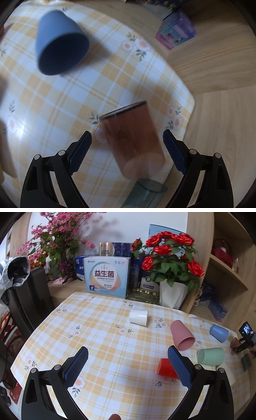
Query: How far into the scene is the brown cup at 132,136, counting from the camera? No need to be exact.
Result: About 103 mm.
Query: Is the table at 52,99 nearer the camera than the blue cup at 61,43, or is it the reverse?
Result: The blue cup.
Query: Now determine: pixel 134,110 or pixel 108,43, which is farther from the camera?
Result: Looks like pixel 108,43.
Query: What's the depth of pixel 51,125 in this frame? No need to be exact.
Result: 112 mm from the camera.
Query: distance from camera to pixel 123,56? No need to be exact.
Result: Maybe 169 mm.
